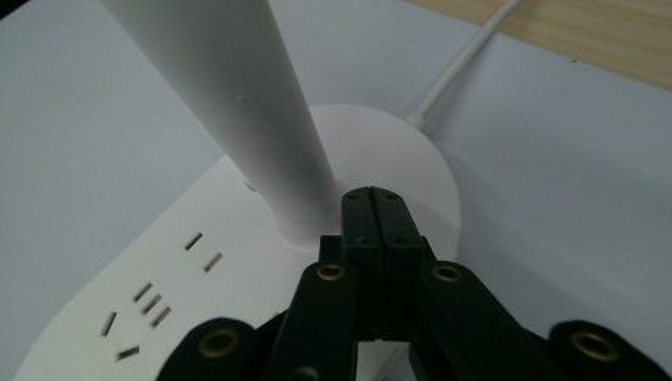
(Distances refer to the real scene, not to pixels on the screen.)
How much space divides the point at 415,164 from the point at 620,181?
0.279ft

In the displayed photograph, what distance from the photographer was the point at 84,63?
0.829 feet

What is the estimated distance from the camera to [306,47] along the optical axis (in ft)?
0.693

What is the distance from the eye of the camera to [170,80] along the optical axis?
0.061m

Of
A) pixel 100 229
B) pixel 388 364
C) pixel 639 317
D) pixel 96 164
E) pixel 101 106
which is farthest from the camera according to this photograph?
pixel 101 106

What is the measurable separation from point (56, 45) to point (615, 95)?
37.2 cm

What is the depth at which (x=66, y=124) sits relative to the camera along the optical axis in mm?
224

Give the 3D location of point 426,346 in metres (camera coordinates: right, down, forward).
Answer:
(0.018, 0.031, 0.069)

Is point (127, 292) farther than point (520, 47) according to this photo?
No

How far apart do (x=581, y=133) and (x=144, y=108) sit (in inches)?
9.31

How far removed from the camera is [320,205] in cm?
8.7

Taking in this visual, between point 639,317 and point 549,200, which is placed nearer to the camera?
point 639,317

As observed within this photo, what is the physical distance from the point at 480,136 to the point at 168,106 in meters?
0.179

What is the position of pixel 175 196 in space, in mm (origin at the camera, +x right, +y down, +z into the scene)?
(-83, 3, 178)

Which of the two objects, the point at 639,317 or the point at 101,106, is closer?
the point at 639,317

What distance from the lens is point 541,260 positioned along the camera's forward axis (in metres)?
0.130

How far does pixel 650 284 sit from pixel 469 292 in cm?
10.2

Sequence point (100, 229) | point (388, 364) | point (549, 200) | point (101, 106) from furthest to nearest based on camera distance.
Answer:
point (101, 106) → point (100, 229) → point (549, 200) → point (388, 364)

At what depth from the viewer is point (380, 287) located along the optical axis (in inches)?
2.91

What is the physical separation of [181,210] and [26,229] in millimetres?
122

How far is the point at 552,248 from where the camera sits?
0.131m

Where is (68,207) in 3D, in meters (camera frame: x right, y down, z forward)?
(-0.148, 0.009, 0.190)

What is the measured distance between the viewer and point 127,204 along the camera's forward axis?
18.2 cm
